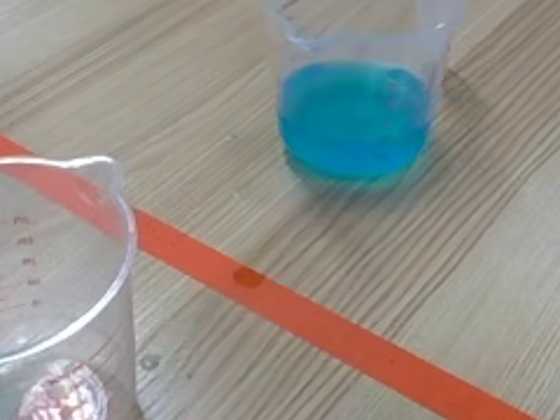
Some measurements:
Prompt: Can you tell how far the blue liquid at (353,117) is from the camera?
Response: Around 425 millimetres

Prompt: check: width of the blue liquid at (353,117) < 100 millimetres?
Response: Yes

